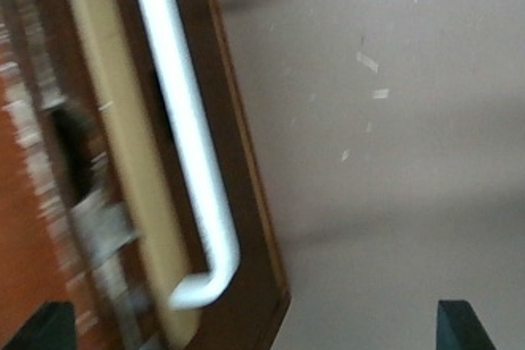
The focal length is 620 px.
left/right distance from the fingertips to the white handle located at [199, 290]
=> left: 0.032 m
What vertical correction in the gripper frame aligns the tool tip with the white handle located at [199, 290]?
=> down: 0.031 m
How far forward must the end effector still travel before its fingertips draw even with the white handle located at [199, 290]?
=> approximately 0.095 m
